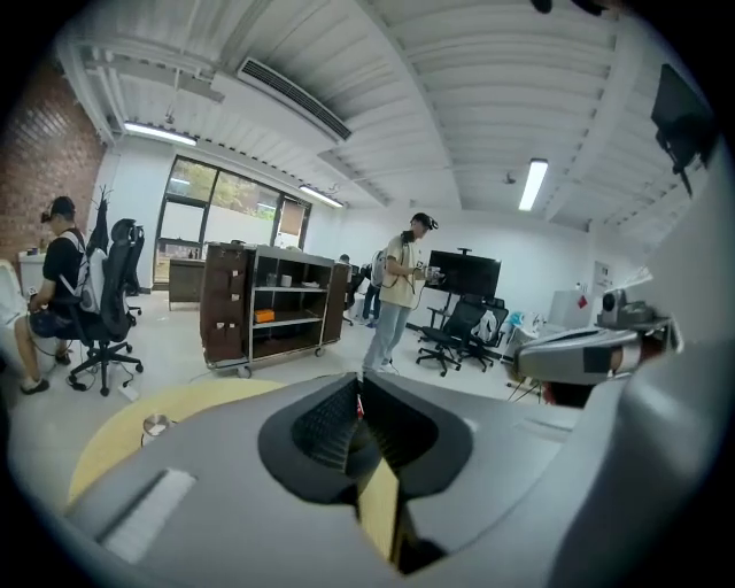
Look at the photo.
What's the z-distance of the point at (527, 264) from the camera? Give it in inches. Somewhere near 98.5 in.
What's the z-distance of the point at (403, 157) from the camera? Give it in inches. Somewhere near 90.6 in.
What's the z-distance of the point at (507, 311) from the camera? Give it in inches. Somewhere near 97.1 in.
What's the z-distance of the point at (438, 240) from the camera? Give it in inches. Somewhere near 134.5 in.
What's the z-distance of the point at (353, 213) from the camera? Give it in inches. Somewhere near 182.1 in.
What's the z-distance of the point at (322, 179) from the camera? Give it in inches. Somewhere near 139.7 in.
